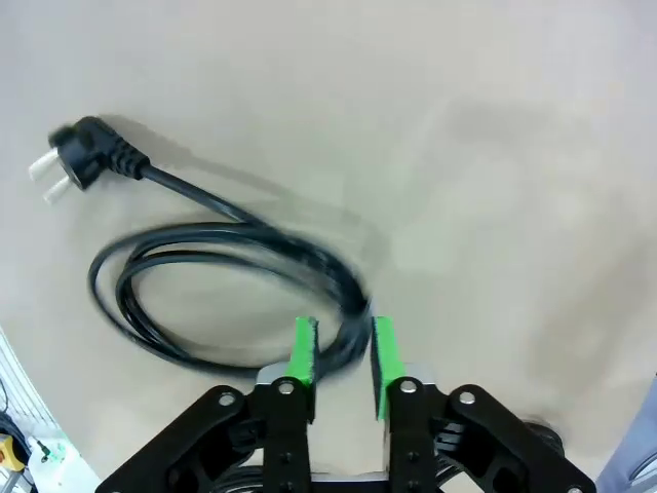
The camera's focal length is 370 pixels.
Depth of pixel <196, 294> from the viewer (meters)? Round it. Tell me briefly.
Pixel <196, 294> sits 0.21m from the camera.
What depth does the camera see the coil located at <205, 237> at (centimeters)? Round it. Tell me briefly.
In camera coordinates, the coil located at <205, 237> has a depth of 19cm.
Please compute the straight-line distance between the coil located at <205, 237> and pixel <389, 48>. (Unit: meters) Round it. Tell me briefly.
Measured in 3D, the distance from the coil located at <205, 237> to pixel <389, 48> is 0.13m.
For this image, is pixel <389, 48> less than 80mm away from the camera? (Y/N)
N
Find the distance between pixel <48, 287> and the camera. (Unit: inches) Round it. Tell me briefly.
Looking through the camera, pixel <48, 287> is about 8in away.
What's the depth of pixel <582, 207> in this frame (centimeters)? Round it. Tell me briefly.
Pixel <582, 207> lies at roughly 18cm from the camera.
